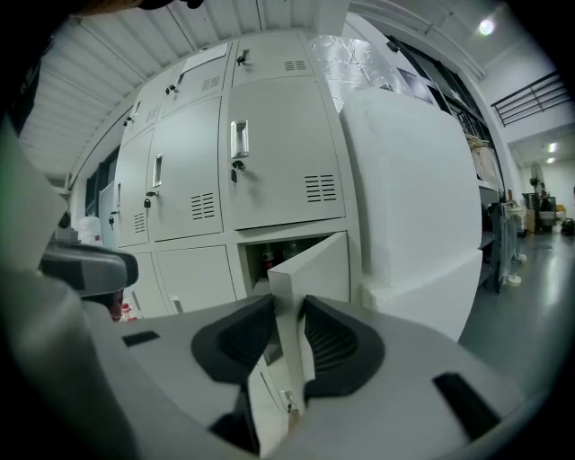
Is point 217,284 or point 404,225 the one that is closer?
point 404,225

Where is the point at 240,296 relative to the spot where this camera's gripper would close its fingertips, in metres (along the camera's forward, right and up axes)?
(0.212, -0.120, -0.116)

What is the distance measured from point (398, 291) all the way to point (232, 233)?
40.3 centimetres

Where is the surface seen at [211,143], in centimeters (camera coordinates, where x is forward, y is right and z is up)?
(29.5, -20.7, 23.3)

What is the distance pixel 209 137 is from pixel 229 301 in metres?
0.45

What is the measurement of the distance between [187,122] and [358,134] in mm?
494

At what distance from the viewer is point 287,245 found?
487 millimetres

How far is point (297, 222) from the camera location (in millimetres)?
299

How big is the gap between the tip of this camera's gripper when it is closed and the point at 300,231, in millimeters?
205

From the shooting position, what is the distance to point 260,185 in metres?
0.29

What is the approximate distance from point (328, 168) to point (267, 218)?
0.599 ft

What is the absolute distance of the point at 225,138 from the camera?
0.29 meters

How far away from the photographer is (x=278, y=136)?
28.4 cm

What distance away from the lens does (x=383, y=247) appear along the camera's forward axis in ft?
0.88

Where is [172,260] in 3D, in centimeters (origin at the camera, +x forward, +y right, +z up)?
(31.8, -33.9, -8.8)

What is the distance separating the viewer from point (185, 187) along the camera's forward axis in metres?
0.30

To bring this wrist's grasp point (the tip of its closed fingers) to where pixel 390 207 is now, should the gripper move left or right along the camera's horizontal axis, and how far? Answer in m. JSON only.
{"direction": "right", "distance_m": 0.212}

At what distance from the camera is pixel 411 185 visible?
0.23 m

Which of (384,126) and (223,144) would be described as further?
(223,144)

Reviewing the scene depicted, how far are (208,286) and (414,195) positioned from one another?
1.807ft

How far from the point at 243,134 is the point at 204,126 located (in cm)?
14.7

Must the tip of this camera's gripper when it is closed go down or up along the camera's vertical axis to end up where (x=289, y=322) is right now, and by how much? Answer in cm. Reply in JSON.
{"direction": "down", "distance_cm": 2.7}

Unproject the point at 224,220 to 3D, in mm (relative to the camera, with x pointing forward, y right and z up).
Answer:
(306, -157, 24)

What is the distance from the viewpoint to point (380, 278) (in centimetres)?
28.2
